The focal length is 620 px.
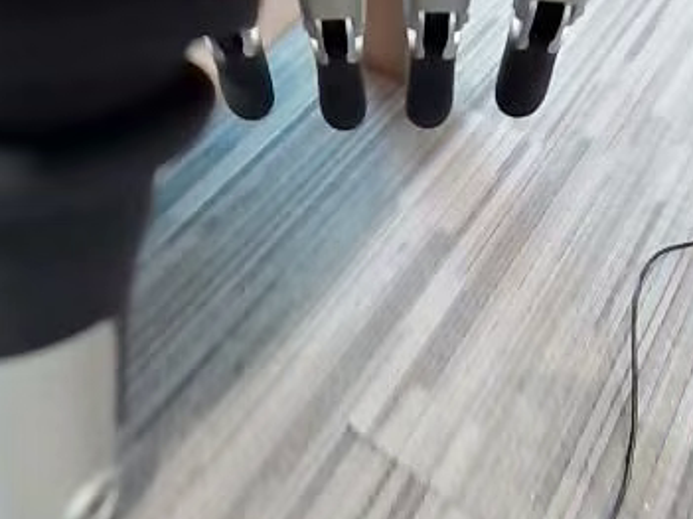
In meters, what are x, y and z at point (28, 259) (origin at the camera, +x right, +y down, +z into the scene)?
(-0.049, 0.000, 0.104)

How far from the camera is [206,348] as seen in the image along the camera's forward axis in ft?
2.295

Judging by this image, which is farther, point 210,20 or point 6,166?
point 6,166

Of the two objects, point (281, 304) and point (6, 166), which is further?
point (281, 304)

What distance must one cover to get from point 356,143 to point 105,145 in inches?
30.08

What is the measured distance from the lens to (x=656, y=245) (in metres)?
0.749

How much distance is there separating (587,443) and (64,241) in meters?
0.639

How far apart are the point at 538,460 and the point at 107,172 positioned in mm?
629

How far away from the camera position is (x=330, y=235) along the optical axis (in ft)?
2.510

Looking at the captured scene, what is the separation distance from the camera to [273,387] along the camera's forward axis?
2.217 feet

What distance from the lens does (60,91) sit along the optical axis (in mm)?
73

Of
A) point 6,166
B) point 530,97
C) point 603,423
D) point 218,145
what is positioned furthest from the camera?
point 218,145

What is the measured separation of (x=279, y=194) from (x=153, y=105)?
0.734 metres

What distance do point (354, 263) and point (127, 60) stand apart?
69.1cm

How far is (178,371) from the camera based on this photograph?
2.256 ft

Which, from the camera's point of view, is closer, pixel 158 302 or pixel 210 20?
pixel 210 20

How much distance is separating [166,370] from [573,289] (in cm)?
47.1

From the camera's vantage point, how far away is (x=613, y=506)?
0.601 m

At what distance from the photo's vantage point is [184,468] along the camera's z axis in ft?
2.094

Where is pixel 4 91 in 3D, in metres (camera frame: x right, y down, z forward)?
(-0.036, -0.018, 0.070)

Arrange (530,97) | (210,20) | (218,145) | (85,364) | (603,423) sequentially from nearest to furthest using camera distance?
(210,20) < (85,364) < (530,97) < (603,423) < (218,145)

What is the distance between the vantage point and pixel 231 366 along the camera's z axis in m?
0.689

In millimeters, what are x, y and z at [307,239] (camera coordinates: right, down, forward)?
(-46, -24, 764)
